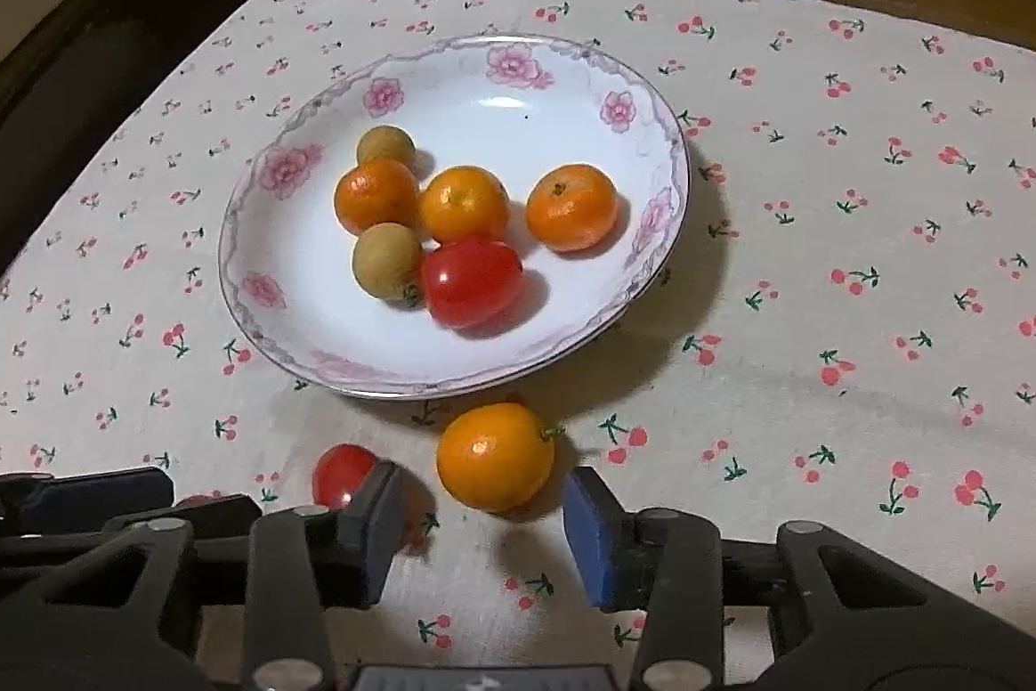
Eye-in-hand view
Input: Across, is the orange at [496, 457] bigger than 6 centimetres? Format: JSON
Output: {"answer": false}
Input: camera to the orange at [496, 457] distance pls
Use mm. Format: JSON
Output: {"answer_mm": 190}
